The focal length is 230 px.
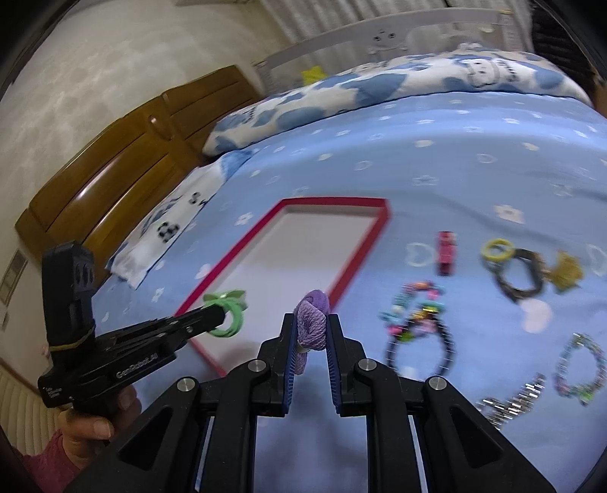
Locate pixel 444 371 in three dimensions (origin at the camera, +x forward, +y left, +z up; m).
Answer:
(0.148, -0.109, -0.089)

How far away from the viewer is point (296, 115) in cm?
86.8

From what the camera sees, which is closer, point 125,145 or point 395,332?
point 395,332

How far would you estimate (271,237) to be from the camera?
0.399 metres

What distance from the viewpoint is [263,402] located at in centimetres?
6.5

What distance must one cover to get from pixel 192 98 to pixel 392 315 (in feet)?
4.908

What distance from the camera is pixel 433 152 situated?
0.366 meters

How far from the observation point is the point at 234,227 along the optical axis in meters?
0.493

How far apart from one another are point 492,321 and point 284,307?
0.225 m

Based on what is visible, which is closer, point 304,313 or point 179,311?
point 304,313

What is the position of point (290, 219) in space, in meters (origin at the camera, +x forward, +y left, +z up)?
(0.414, 0.032, 0.072)

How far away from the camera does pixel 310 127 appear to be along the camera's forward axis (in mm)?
804

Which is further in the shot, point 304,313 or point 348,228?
point 348,228

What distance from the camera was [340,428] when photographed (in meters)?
0.149

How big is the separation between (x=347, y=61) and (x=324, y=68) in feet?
0.567

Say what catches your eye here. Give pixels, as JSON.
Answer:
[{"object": "green hair tie", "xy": [230, 313]}, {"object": "purple hair tie", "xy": [312, 319]}, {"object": "black bead bracelet", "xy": [417, 345]}, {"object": "chain", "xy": [512, 404]}]

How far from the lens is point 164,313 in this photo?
1.225 ft

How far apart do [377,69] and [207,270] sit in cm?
111.5
